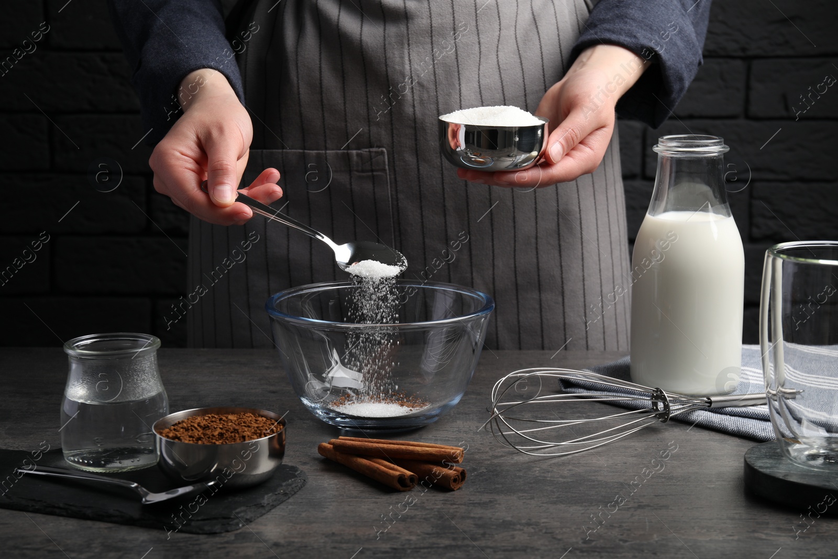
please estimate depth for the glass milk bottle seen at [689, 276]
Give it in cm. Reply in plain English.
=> Measured from the camera, the glass milk bottle seen at [689, 276] is 95.0 cm away.
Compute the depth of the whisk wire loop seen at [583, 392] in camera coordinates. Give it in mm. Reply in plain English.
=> The estimated depth of the whisk wire loop seen at [583, 392] from the camera is 985 mm.
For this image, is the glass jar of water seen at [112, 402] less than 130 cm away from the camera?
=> yes
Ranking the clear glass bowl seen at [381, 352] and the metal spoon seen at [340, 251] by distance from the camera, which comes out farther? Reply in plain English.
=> Checking the clear glass bowl seen at [381, 352] against the metal spoon seen at [340, 251], the farther from the camera turns out to be the metal spoon.
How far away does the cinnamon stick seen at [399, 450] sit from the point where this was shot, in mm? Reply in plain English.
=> Measured from the camera, the cinnamon stick seen at [399, 450] is 844 mm away.
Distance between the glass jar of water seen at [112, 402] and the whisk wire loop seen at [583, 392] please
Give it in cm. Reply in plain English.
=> The distance of the glass jar of water seen at [112, 402] from the whisk wire loop seen at [583, 392] is about 37.2 cm.
